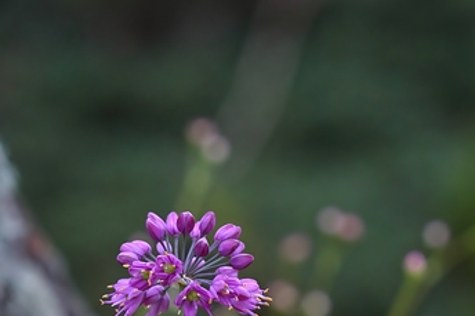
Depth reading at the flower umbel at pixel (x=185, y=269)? About 0.347 m.
